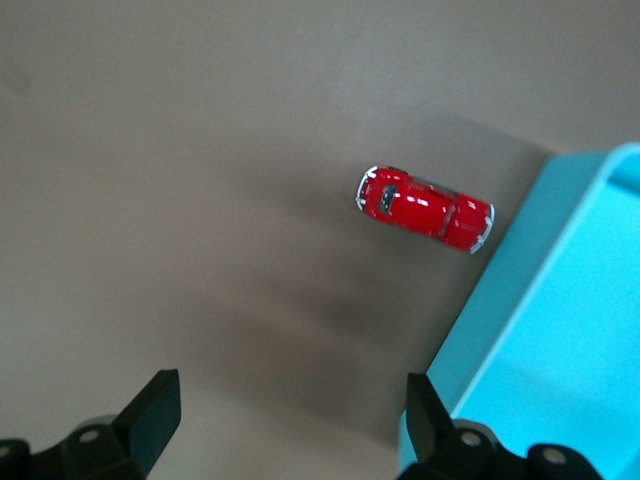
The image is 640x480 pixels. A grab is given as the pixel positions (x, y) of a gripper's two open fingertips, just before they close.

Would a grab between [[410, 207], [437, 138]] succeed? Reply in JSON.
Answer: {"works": false, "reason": "finger_hits_object"}

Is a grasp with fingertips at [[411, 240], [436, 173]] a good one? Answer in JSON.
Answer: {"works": true}

